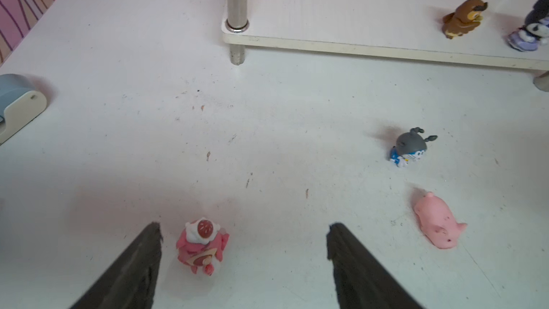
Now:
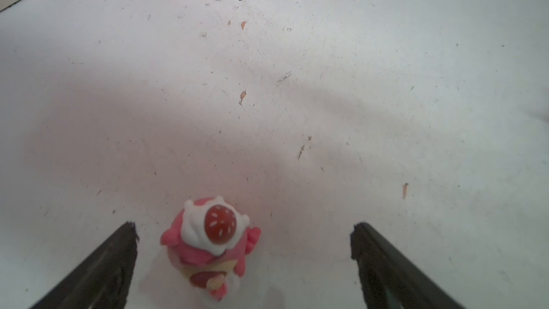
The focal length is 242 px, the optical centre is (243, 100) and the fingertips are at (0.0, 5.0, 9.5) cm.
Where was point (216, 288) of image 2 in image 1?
[208, 264]
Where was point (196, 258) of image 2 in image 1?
[195, 248]
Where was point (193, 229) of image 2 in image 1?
[192, 234]
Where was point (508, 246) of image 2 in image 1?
[360, 211]
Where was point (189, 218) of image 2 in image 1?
[189, 230]
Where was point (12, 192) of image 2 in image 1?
[63, 252]
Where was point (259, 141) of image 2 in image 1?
[222, 181]
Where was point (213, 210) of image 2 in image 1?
[200, 222]
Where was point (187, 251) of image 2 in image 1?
[190, 246]
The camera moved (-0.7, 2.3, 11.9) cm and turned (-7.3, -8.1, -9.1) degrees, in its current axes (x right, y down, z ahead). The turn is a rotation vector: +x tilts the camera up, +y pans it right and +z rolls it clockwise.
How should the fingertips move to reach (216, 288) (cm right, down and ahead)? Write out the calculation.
In image 1: (208, 264)
Lens distortion: small, but non-square pixels can throw off triangulation
Estimated depth ≈ 10.3 cm
Right of the camera ≈ -1.2 cm
Down from the camera ≈ 7.5 cm
From the fingertips = (right, down, depth) - fingertips = (-1.2, 7.5, 10.3) - (0.0, 5.0, 9.5) = (-1.2, 2.5, 0.8) cm
Between the fingers? no
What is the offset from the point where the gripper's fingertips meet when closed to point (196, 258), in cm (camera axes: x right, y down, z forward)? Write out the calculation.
In image 1: (195, 248)
Lens distortion: small, but non-square pixels can throw off triangulation
Estimated depth ≈ 9.9 cm
Right of the camera ≈ -1.9 cm
Down from the camera ≈ 6.0 cm
From the fingertips = (right, down, depth) - fingertips = (-1.9, 6.0, 9.9) - (0.0, 5.0, 9.5) = (-1.9, 1.0, 0.4) cm
Between the fingers? maybe
